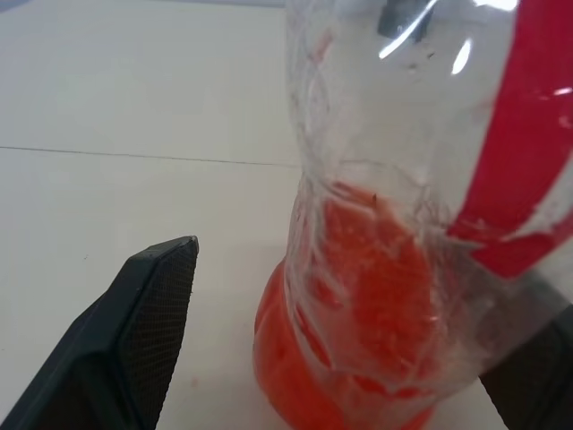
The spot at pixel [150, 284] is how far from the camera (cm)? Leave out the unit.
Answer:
6.8
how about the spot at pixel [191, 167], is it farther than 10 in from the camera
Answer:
No
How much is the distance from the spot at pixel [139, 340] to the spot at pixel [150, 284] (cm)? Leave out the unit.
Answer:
1.1
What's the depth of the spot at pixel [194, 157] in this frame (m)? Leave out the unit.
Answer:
0.211
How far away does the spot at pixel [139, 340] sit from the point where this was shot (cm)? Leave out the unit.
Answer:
6.3
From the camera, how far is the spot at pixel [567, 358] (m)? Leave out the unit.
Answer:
0.062
